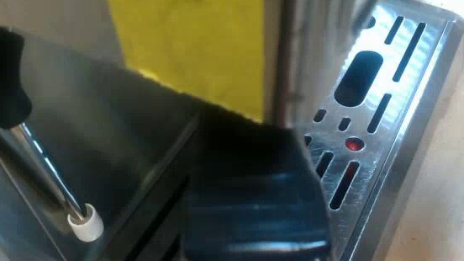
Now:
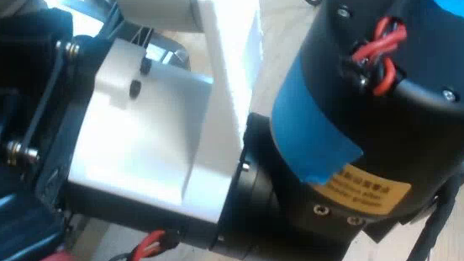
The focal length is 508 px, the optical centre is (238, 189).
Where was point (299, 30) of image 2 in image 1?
out of view
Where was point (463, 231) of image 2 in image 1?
out of view
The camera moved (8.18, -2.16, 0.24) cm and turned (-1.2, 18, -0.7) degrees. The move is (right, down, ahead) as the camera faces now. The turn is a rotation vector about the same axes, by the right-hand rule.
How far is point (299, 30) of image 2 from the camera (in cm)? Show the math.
Same point in image 1: out of view, so can't triangulate
Depth by eye ~ 54.6 cm
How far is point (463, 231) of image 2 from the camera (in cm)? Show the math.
Same point in image 1: out of view, so can't triangulate
Depth by eye ~ 43.5 cm
